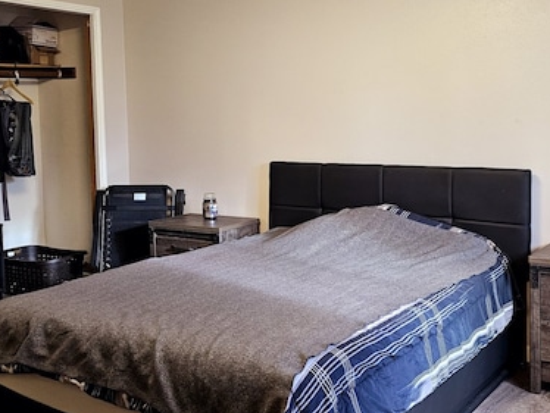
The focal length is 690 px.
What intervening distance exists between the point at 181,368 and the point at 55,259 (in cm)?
315

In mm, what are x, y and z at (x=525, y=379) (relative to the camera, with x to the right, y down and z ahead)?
(1234, 853, 3359)

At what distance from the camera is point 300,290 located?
2752 millimetres

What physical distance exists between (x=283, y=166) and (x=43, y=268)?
1.83 m

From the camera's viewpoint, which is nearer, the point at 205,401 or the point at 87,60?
the point at 205,401

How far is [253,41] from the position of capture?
4.47 metres

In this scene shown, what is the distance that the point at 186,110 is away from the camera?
4881 mm

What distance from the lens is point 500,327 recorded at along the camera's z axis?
3.12 m

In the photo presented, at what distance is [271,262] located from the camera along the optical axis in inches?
128

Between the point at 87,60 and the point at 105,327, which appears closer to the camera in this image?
the point at 105,327

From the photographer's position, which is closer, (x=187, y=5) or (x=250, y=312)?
(x=250, y=312)

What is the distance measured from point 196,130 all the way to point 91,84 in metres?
0.93

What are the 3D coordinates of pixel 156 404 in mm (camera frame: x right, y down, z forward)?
(-352, 592, 2102)

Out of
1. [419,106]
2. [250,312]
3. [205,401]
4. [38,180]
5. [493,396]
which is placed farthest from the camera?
[38,180]

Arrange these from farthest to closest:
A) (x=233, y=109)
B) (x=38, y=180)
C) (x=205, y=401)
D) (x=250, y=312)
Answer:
(x=38, y=180)
(x=233, y=109)
(x=250, y=312)
(x=205, y=401)

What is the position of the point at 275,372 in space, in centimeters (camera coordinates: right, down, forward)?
(0, 46, 195)

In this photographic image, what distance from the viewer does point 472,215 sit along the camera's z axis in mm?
3574

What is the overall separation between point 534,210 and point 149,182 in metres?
2.84

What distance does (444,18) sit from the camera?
12.1 ft

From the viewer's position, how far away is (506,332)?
3386 millimetres

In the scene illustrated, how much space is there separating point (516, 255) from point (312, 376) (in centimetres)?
189

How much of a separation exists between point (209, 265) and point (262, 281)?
14.3 inches

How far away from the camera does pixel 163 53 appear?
494 cm
